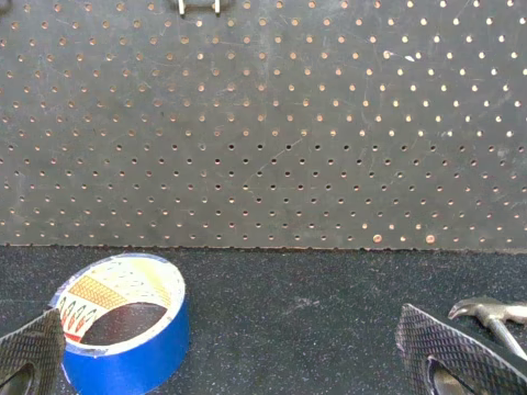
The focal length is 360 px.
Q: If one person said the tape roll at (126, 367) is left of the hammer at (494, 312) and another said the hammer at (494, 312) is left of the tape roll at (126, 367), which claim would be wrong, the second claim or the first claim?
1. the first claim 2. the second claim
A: 2
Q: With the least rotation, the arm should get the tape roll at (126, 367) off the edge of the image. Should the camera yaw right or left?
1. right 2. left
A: 1
